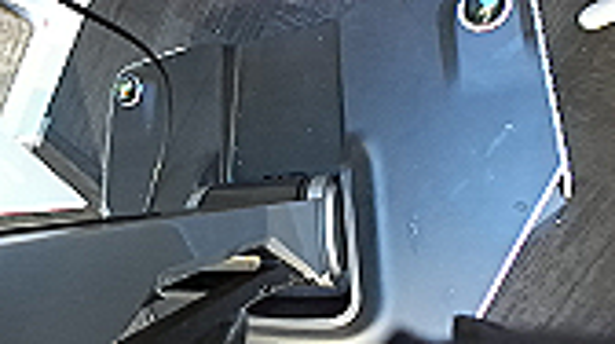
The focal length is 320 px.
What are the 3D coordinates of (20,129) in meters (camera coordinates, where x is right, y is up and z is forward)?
(-0.814, 0.132, 0.926)

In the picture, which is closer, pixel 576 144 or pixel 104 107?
pixel 576 144

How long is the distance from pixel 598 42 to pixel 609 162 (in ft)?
0.727

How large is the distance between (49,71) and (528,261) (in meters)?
1.258

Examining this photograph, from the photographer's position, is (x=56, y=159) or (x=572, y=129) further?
(x=56, y=159)

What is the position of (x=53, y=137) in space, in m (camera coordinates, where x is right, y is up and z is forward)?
(-0.734, 0.113, 0.949)

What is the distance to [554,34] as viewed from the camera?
60.5cm

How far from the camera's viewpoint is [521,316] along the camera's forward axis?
0.602m

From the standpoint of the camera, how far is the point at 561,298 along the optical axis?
584 mm

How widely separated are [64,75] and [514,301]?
1264mm

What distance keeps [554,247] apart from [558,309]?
4.49 inches

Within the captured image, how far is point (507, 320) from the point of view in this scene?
23.81 inches

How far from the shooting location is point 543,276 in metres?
0.595

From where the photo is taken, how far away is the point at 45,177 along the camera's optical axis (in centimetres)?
87.7

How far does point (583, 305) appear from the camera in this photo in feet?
1.885

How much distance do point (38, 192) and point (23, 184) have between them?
0.037 meters

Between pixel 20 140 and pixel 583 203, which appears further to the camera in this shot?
pixel 20 140

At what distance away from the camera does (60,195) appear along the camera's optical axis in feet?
2.787

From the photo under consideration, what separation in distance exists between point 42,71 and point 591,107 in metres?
1.286

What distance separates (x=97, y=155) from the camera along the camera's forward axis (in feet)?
2.935

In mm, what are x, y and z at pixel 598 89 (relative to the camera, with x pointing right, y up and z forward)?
(545, 155, 576)
